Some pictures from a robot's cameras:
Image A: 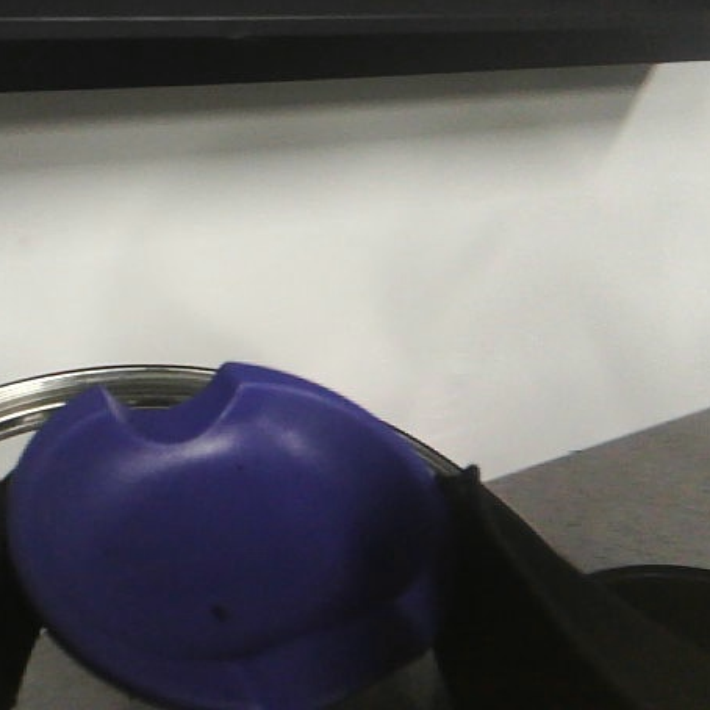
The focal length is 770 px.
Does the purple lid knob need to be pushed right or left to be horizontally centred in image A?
Right.
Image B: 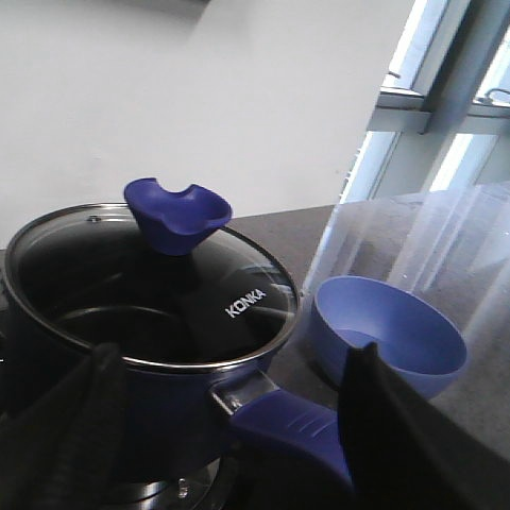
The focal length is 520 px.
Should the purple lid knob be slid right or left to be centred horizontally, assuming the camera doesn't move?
Right.
